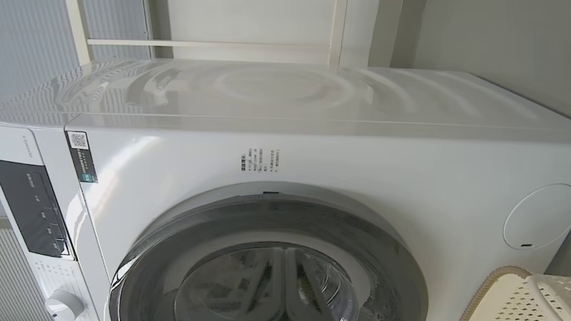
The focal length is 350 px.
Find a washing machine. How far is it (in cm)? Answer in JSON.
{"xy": [184, 170], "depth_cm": 42.5}
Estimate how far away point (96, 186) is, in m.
0.430
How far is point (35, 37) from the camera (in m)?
1.022
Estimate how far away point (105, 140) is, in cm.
39.8
